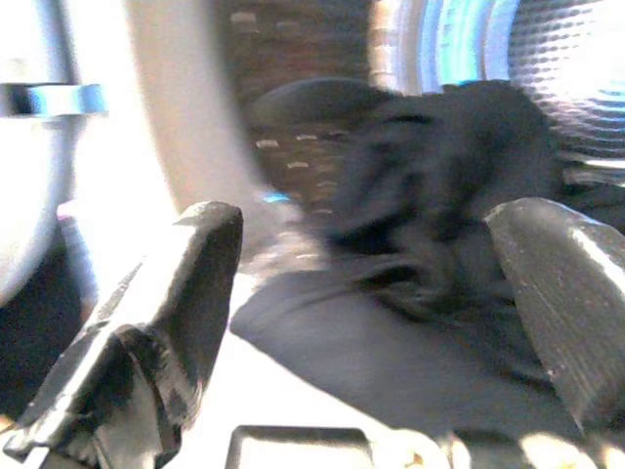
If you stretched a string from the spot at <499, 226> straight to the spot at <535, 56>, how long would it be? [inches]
about 22.6 inches
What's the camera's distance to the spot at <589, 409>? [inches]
about 2.6 inches
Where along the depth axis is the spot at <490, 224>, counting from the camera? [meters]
about 0.100 meters
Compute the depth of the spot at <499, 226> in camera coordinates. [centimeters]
about 9.6 centimeters
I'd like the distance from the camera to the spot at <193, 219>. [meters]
about 0.077 meters
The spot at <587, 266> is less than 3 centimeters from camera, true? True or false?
false
